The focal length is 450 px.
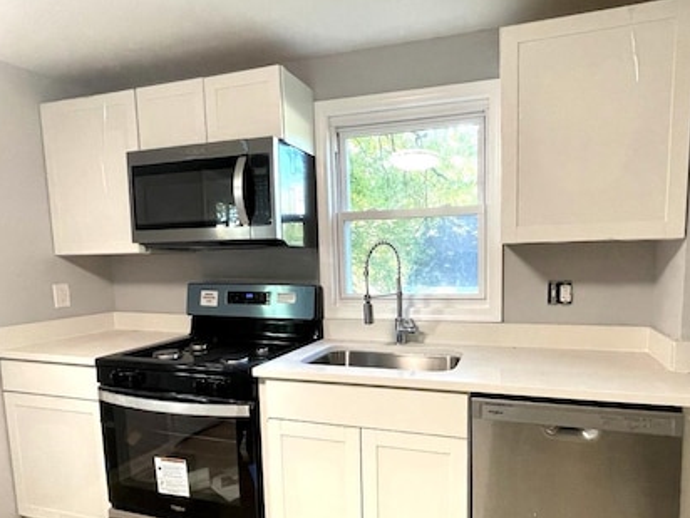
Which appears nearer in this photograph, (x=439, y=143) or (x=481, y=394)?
(x=481, y=394)

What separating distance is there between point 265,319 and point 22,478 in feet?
4.64

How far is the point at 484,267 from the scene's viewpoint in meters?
2.04

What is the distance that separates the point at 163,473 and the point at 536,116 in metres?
2.05

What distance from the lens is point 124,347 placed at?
232 cm

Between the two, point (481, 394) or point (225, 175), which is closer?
point (481, 394)

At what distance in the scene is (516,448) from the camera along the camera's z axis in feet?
4.39

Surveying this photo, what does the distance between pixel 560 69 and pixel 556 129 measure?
20cm

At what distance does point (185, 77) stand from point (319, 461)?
211cm

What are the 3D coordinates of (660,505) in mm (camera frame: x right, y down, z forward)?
(936, 730, 1170)

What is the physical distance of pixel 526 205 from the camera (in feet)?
5.43

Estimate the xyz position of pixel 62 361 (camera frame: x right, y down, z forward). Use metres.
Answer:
(-1.25, 0.47, 2.15)

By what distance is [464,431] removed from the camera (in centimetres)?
142

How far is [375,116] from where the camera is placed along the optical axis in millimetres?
2243

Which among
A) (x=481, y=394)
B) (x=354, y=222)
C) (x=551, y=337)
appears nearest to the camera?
(x=481, y=394)

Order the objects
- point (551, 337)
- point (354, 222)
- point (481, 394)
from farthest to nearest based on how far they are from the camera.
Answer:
1. point (354, 222)
2. point (551, 337)
3. point (481, 394)

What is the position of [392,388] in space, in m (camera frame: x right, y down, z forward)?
(0.17, 0.45, 1.53)

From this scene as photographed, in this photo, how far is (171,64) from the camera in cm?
253

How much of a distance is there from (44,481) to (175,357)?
0.98m

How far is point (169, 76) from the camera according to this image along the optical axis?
2.67 m

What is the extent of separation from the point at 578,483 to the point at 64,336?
2.64m

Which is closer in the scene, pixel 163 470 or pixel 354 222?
pixel 163 470

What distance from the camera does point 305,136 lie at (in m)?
2.27
